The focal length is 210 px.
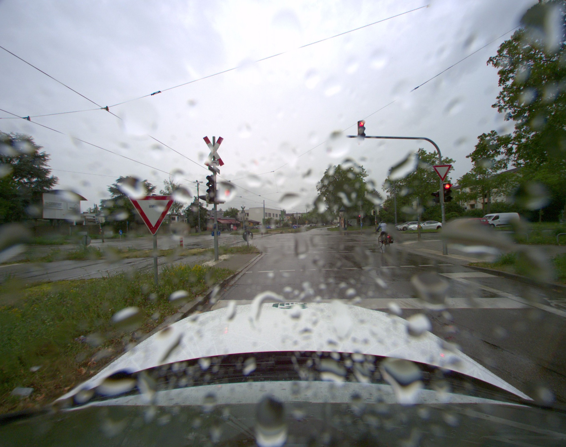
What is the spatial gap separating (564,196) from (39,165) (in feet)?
351

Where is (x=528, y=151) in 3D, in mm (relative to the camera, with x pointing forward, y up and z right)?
(12069, 3992, 13765)

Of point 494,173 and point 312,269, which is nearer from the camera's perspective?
point 312,269

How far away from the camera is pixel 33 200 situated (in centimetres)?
3700

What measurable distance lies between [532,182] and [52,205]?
8960cm

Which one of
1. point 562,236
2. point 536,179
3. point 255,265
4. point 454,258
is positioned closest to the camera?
point 255,265

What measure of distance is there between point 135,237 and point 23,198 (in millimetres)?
19481

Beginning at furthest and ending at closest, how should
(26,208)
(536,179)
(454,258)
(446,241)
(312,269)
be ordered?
1. (536,179)
2. (26,208)
3. (446,241)
4. (454,258)
5. (312,269)

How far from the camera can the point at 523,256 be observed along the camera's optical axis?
733 centimetres

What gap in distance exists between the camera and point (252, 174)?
30.5 ft

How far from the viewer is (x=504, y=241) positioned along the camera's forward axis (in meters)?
11.7

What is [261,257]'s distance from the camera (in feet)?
31.2

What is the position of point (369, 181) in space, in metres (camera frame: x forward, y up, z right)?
(71.36, 13.55, 27.93)

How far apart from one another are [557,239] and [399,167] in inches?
320

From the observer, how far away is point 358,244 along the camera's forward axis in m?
14.6

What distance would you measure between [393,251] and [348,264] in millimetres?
4588

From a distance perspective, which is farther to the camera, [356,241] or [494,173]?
[494,173]

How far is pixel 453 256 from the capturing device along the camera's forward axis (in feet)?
29.0

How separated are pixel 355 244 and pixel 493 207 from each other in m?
60.6

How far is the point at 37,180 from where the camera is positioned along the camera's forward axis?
38895mm

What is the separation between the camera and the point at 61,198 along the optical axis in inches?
1675

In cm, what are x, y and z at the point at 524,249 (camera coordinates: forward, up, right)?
(903, -114, 1014)

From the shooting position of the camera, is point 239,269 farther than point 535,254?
No
